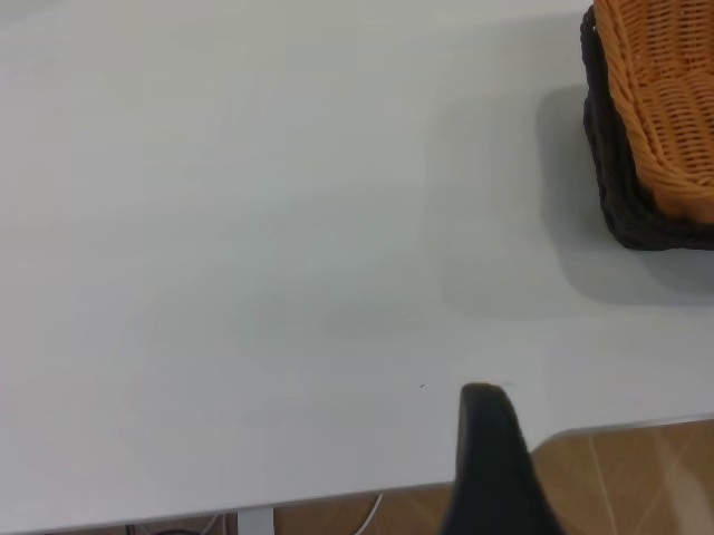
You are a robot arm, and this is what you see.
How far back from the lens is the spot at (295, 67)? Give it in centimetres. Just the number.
60.8
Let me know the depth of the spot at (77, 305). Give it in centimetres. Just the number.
51.0
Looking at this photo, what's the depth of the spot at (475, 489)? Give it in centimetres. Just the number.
9.0
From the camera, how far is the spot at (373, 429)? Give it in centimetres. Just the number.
46.6
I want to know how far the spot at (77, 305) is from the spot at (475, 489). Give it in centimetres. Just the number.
47.7
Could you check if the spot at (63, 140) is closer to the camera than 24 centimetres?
No
